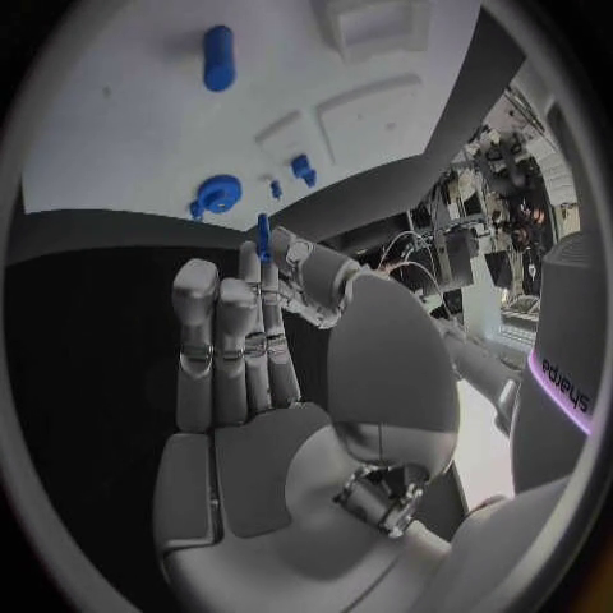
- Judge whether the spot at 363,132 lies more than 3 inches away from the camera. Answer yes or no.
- yes
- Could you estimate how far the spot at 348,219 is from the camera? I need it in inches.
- 21.5 inches
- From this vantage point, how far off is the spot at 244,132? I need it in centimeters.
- 13.0 centimeters
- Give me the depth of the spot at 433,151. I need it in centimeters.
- 21.3 centimeters
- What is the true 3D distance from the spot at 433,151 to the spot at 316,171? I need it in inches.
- 9.2 inches
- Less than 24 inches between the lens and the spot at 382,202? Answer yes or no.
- yes
